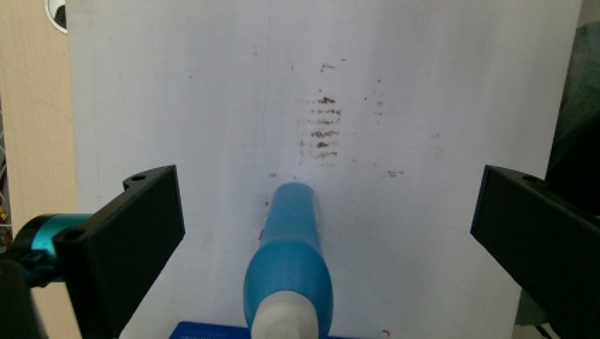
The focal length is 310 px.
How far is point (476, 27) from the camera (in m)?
0.299
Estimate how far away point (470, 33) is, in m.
0.300
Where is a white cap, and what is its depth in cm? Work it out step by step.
Pixel: (286, 321)
Endpoints: (256, 314), (316, 314)
Size in the image = 316 - 256 = 60 px
Real size ≈ 2.9 cm
Depth = focal length · real size / size in the image = 310 · 2.9 / 60 = 15.0 cm
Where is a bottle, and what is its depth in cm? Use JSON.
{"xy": [287, 290], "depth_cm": 15.8}
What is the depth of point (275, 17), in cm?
30.1
